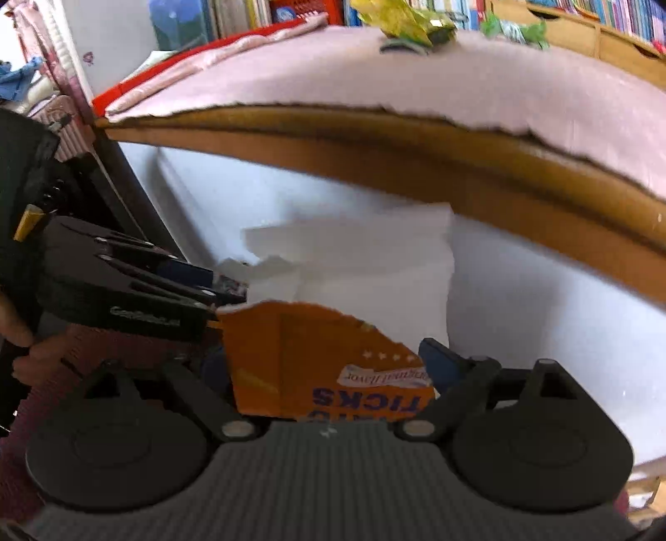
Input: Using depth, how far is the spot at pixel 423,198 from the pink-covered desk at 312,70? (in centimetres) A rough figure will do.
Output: 15 centimetres
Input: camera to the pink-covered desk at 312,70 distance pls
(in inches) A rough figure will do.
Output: 9 inches
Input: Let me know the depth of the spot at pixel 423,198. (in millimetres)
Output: 192 millimetres
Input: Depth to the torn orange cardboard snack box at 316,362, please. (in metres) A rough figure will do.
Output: 0.12 metres
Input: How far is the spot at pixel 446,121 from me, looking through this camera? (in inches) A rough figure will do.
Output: 5 inches
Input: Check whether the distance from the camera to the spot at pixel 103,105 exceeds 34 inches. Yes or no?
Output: No
